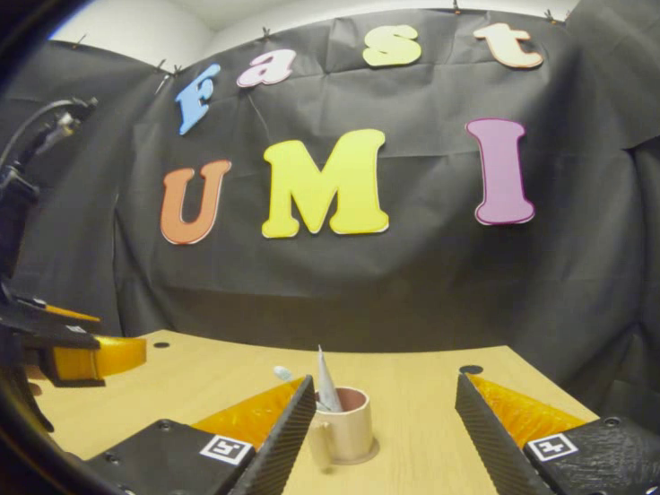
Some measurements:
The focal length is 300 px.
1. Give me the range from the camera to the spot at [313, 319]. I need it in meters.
0.726
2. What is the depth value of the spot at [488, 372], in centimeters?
47.5
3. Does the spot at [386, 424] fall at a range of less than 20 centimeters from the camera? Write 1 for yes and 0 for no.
0
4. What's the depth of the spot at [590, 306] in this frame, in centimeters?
47.1
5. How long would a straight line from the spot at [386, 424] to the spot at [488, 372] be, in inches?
10.6
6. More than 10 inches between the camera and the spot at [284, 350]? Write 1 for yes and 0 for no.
1
